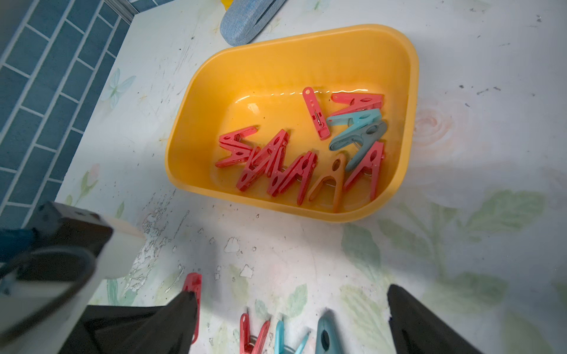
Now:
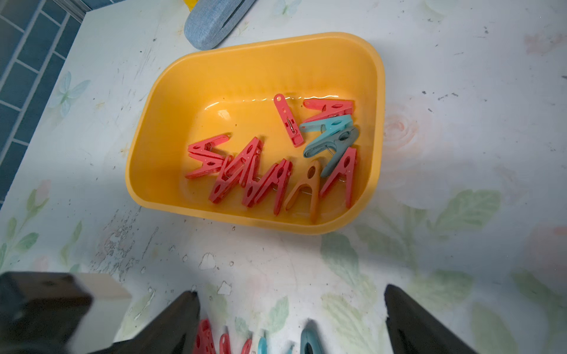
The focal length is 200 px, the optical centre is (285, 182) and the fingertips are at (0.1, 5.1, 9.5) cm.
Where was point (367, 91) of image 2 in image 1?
[399, 84]
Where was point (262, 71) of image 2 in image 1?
[293, 65]
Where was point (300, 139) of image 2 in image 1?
[327, 132]
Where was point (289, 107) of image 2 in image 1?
[317, 100]
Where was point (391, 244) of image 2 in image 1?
[416, 241]
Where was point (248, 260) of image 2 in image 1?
[270, 246]
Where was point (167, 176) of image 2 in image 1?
[199, 164]
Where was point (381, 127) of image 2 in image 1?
[411, 122]
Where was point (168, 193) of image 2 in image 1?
[199, 178]
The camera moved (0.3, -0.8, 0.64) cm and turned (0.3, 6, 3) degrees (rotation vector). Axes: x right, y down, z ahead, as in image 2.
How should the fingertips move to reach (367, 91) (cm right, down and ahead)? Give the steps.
Match in image 1: (399, 84)
Lens distortion: small
Without the rotation = (399, 84) rotated by (-0.3, -6, -3) degrees = (368, 85)
Parallax in y = 85 - 91 = -6 px, too small to triangulate
Depth ≈ 19.0 cm
Right of the camera ≈ 7.8 cm
Down from the camera ≈ -8.2 cm
Offset = (right, down, depth) - fingertips = (7.8, -8.2, 19.0) - (0.1, 5.1, 9.5) = (7.7, -13.3, 9.5) cm
Between the fingers? no
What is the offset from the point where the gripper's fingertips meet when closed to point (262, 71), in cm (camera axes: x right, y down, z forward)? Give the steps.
Match in image 1: (293, 65)
Lens distortion: small
Without the rotation = (293, 65) rotated by (-0.3, -6, -3) degrees = (266, 66)
Parallax in y = 66 - 71 = -5 px, too small to triangulate
Depth ≈ 22.5 cm
Right of the camera ≈ -2.5 cm
Down from the camera ≈ -11.7 cm
Offset = (right, down, depth) - fingertips = (-2.5, -11.7, 22.5) - (0.1, 5.1, 9.5) = (-2.6, -16.8, 13.0) cm
Between the fingers? no
